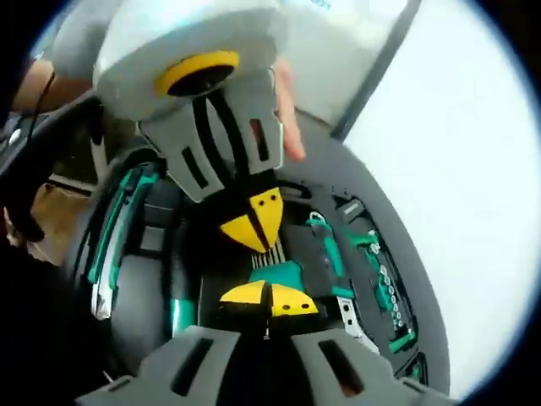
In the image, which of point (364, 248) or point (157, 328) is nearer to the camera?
point (157, 328)

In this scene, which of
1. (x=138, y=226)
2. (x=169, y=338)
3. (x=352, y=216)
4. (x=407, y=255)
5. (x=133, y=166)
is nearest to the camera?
(x=169, y=338)

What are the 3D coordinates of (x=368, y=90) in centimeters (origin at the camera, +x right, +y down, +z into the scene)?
(43.2, -47.9, 57.0)

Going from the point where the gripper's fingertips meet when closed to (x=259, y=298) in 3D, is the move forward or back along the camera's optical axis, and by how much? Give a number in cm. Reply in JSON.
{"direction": "back", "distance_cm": 4.3}

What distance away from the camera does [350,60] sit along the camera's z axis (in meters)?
0.500

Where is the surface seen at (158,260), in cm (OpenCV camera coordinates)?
(-7.8, 4.2, 10.6)

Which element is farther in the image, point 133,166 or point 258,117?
point 133,166

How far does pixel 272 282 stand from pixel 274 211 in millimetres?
56

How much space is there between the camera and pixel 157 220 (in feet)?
0.413

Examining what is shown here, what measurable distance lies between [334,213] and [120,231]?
0.780 feet

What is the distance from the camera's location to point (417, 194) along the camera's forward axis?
0.396 m

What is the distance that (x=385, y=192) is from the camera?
0.510 meters

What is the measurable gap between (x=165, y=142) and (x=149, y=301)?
99 mm

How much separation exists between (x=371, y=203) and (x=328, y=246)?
27.2cm

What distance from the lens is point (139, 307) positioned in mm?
76

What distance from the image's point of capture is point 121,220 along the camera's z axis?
0.110 m

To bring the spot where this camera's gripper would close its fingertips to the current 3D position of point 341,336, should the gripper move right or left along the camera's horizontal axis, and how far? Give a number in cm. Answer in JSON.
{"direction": "right", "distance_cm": 1.7}

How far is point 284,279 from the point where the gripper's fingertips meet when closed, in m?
0.011

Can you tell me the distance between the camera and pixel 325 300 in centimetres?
13.2

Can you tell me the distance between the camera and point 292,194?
8.64 inches

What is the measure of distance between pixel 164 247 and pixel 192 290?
0.127 ft

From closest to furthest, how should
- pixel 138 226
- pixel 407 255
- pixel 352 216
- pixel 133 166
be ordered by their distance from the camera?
pixel 138 226 < pixel 133 166 < pixel 352 216 < pixel 407 255

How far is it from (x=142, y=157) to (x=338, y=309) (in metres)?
0.250

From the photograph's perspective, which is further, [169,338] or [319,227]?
[319,227]

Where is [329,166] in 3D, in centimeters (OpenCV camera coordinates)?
(15.0, -8.9, 41.7)

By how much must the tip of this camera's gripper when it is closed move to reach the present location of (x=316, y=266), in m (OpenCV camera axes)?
(0.034, 0.004, 0.028)

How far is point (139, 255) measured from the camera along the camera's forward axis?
0.100m
